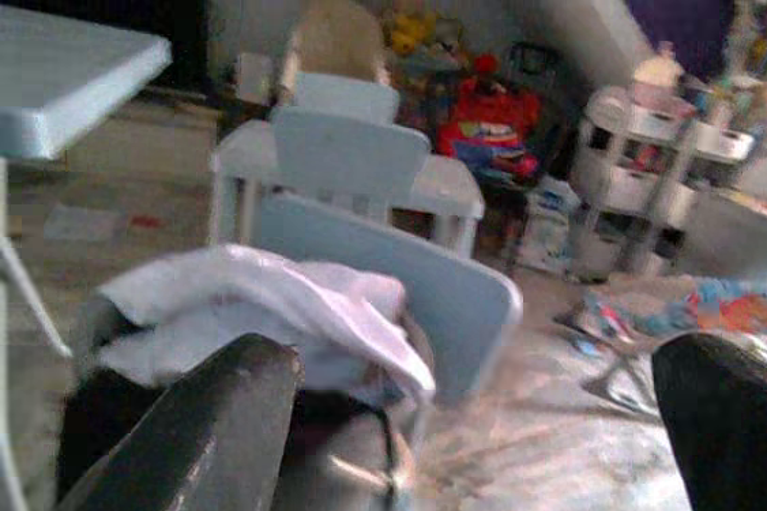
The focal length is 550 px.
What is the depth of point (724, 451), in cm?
7.8
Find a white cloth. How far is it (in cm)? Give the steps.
Location: (195, 300)
Edges: (120, 310), (401, 329)
Size in pixels = √((401 - 120)² + (329 - 310)²) = 282 px
True size ≈ 26.2 cm
Depth = focal length · true size / size in pixels = 550 · 26.2 / 282 = 51.1 cm
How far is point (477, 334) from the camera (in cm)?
64.3
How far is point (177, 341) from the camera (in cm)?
45.5
